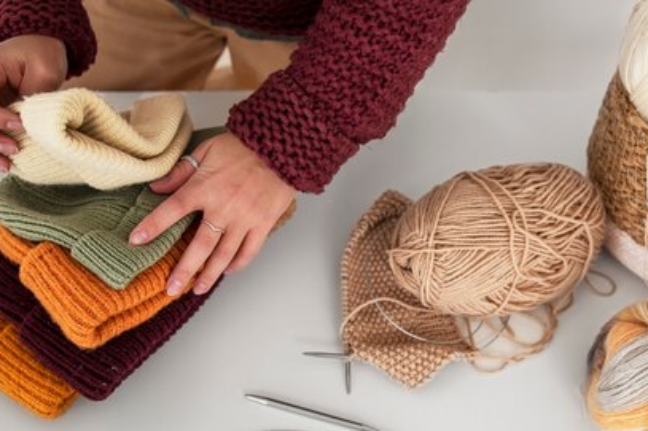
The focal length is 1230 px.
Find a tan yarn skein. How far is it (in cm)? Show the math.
Location: (499, 239)
Edges: (390, 267), (604, 210)
Apparent size = √((604 − 390)² + (267 − 210)²) = 221 px
Physical size ≈ 20.7 cm
Distance from the camera = focal length × physical size / apparent size = 1230 × 20.7 / 221 = 115.2 cm
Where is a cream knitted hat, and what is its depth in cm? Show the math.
Location: (97, 139)
Edges: (16, 142), (191, 132)
Apparent size = √((191 − 16)² + (142 − 132)²) = 175 px
Physical size ≈ 15.2 cm
Distance from the camera = focal length × physical size / apparent size = 1230 × 15.2 / 175 = 106.8 cm
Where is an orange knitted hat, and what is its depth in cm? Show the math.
Location: (86, 288)
Edges: (23, 282), (277, 228)
Apparent size = √((277 − 23)² + (282 − 228)²) = 260 px
Physical size ≈ 22.2 cm
Distance from the camera = focal length × physical size / apparent size = 1230 × 22.2 / 260 = 105.0 cm
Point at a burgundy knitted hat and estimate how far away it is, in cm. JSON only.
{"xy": [54, 342], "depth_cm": 108.1}
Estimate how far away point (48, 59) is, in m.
1.147
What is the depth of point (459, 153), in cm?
135.6
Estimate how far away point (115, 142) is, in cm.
107.1
